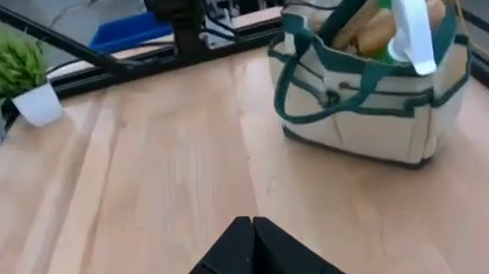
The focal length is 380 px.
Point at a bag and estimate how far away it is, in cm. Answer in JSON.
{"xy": [402, 105], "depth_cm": 30.9}
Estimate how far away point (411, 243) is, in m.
0.326
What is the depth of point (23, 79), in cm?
61.2
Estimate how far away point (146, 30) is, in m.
2.472
